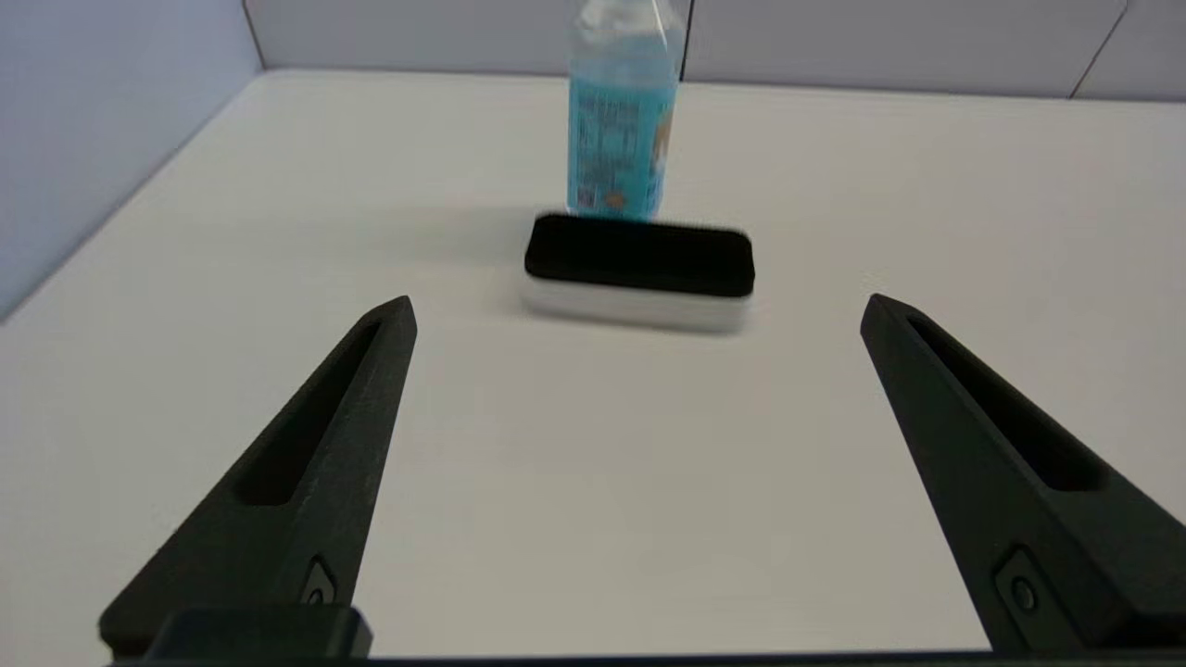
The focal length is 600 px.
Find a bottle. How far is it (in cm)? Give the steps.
Position in the image: (627, 31)
Edge pixels: (570, 107), (673, 110)
Apparent span = √((673 - 570)² + (110 - 107)²) = 103 px
Real span ≈ 5.7 cm
Distance = focal length · real span / apparent span = 600 · 5.7 / 103 = 33.2 cm
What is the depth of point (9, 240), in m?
0.33
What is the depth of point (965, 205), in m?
0.45
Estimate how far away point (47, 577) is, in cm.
22.8
